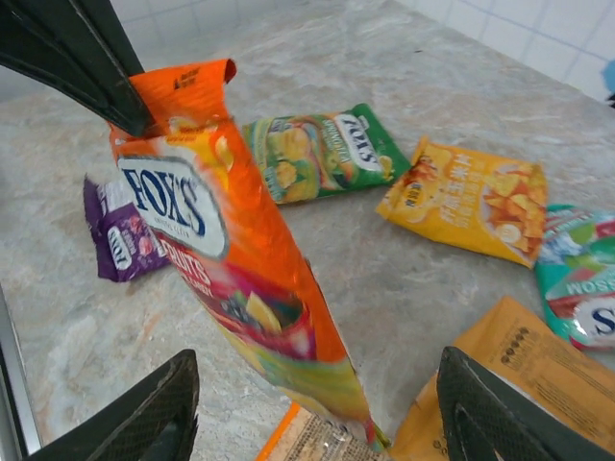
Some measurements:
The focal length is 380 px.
Input: After a horizontal flip of the picture, which one should I tell a viewer is the leftmost, the green packet @ column 310, row 157 or the purple packet @ column 129, row 250?
a) the green packet
b) the purple packet
Output: a
Input: If you cropped inward from the left edge of this photo, which would be cut off first, the purple packet @ column 129, row 250 or the green packet @ column 310, row 157?
a) the purple packet
b) the green packet
Output: a
Input: Reading the picture upward from its lower edge, which comes last, the purple packet @ column 129, row 250 or the green packet @ column 310, row 157?
a) the green packet
b) the purple packet
Output: a
